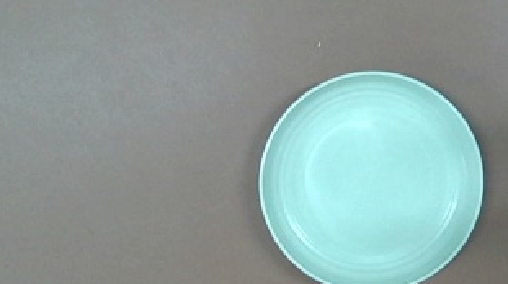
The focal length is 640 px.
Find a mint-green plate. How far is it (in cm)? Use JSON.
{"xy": [371, 164], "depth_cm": 53.9}
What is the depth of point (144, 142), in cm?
54.0
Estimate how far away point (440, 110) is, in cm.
52.2
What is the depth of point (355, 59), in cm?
52.7
